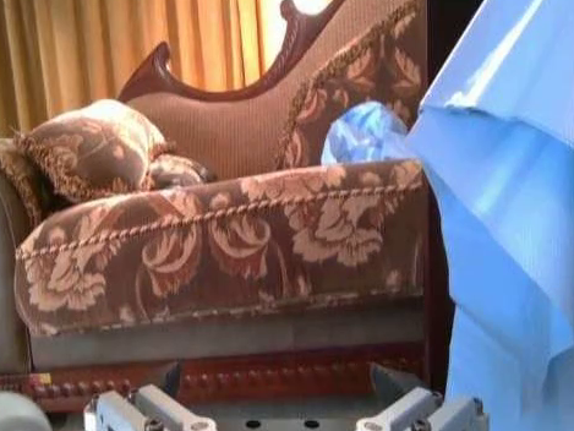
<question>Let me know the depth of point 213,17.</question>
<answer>2.364 m</answer>
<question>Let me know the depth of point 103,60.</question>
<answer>2.437 m</answer>
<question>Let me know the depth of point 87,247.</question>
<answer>0.849 m</answer>
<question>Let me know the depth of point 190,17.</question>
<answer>2.372 m</answer>
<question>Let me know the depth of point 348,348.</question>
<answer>0.954 m</answer>
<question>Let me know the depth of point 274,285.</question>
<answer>0.841 m</answer>
